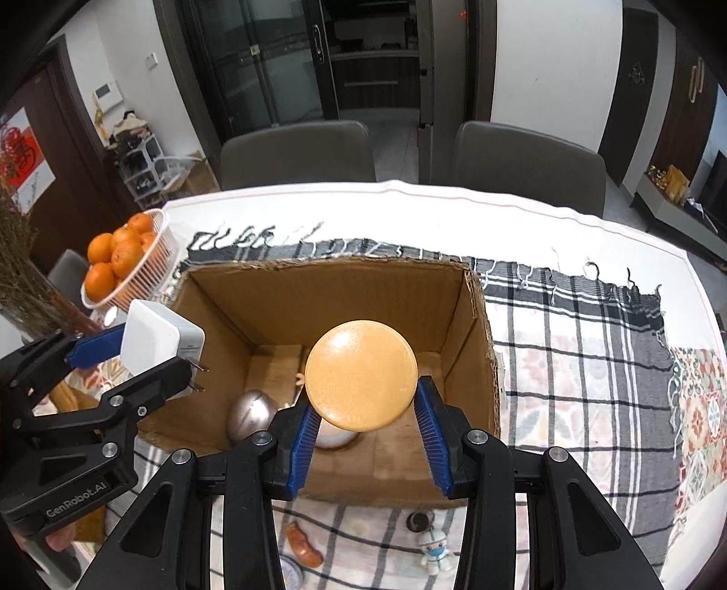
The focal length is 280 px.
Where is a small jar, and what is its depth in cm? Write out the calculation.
Location: (361, 382)
Opposite edges: (306, 364), (416, 387)
Size in the image = √((416 - 306)² + (387 - 364)²) = 112 px
Real size ≈ 3.9 cm
Distance = focal length · real size / size in the image = 280 · 3.9 / 112 = 9.8 cm
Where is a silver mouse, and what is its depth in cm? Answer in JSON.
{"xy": [251, 414], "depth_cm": 24.6}
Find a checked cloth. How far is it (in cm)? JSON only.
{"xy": [568, 363], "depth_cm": 27.6}
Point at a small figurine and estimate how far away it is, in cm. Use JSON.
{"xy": [434, 547], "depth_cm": 17.8}
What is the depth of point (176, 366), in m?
0.11
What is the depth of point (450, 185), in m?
0.51
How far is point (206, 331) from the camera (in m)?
0.23
